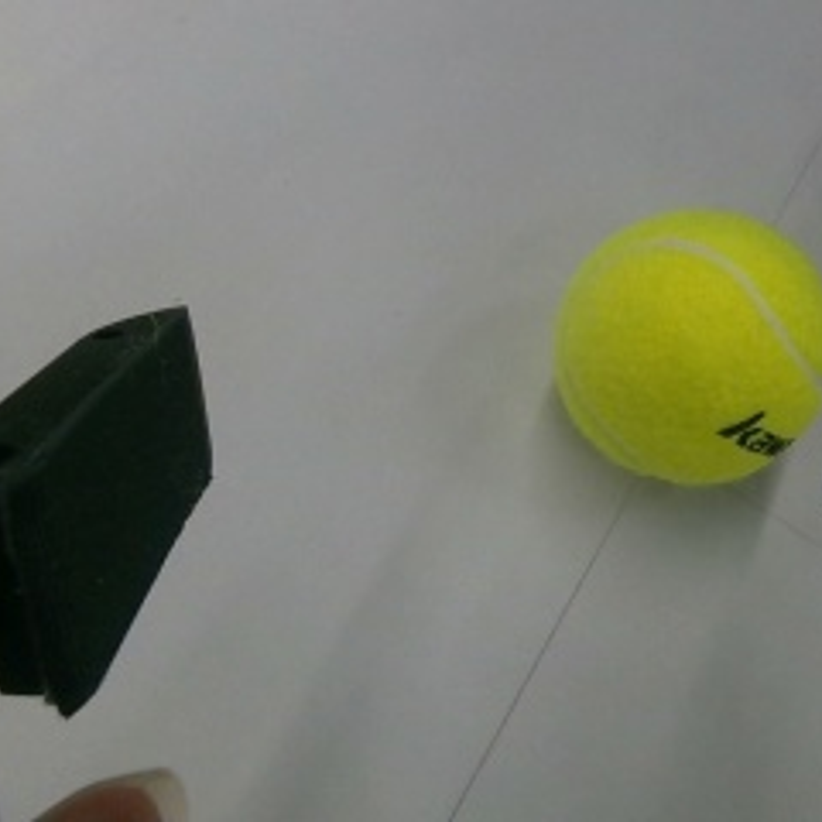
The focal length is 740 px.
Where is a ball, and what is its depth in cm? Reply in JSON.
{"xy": [696, 344], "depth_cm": 15.3}
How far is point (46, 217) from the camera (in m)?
0.216
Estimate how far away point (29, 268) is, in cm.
20.8
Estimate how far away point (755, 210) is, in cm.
25.1
